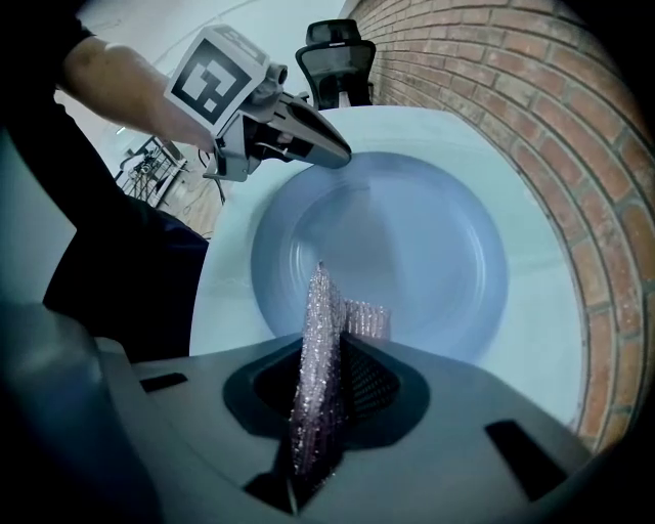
viewer distance to the plate at 421,234 ... 14.9cm.
the plate at 421,234 → the scrubber at 318,349 length ... 14.6cm.
nearer the camera, the spot at pixel 326,263 or the scrubber at 318,349 ... The scrubber at 318,349.
the spot at pixel 263,168 to the spot at pixel 435,311 straight line ... 32.3cm.
